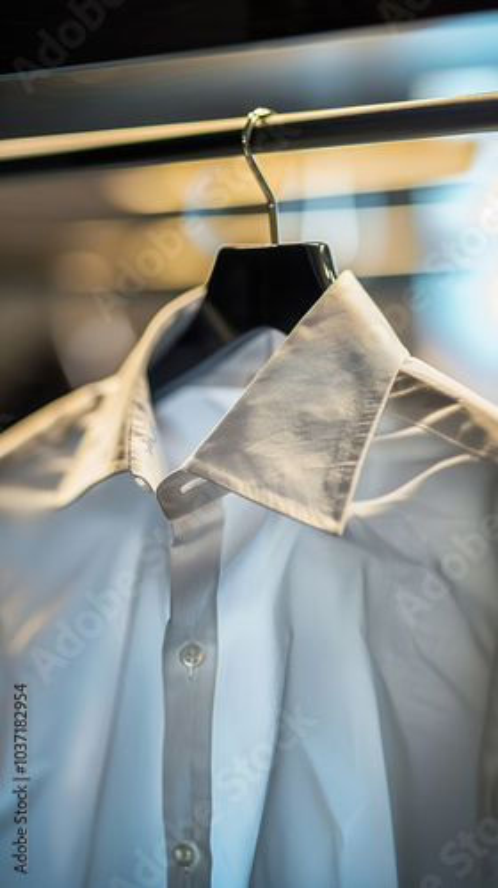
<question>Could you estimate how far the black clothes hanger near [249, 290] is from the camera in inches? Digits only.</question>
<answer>21.2</answer>
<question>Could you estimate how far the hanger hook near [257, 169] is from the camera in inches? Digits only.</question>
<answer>19.9</answer>
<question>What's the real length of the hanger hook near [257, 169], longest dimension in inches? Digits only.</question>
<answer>2.3</answer>
